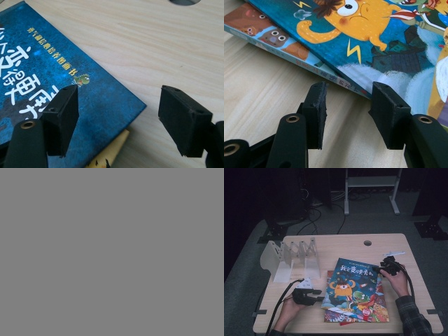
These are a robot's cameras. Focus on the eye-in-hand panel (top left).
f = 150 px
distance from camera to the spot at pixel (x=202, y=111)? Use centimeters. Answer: Approx. 6.7 centimeters
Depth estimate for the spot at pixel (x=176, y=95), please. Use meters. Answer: Approx. 0.082 meters
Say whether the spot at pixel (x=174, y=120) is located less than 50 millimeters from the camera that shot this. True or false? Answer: False
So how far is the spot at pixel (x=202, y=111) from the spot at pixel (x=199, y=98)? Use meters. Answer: Approx. 0.095 meters
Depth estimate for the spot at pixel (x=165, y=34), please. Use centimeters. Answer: Approx. 19.5 centimeters
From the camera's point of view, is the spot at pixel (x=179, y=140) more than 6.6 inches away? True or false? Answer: False
